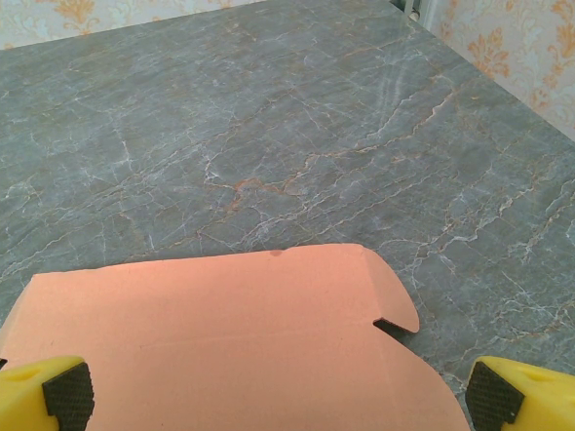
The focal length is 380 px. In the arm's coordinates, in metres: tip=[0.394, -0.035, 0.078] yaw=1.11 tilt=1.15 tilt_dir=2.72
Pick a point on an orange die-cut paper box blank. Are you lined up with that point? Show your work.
Orange die-cut paper box blank: at (215, 341)
Spot straight below the gripper: (290, 426)
Offset right in the image ≈ -0.029 m
Offset up in the image ≈ 0.030 m
Image right, in the arm's axes = (cos(yaw), sin(yaw)) = (cos(1.11), sin(1.11)) = (0.445, 0.896)
Image up, in the arm's axes = (-sin(yaw), cos(yaw)) = (-0.896, 0.445)
Move = offset right × image right + offset up × image up = -0.029 × (0.445, 0.896) + 0.030 × (-0.896, 0.445) = (-0.040, -0.013) m
New position = tip + move = (0.394, -0.035) + (-0.040, -0.013) = (0.354, -0.048) m
Distance to move = √((-0.040)² + (-0.013)²) = 0.042 m
Lined up (within 0.02 m)? 0.042 ≥ 0.02, so no
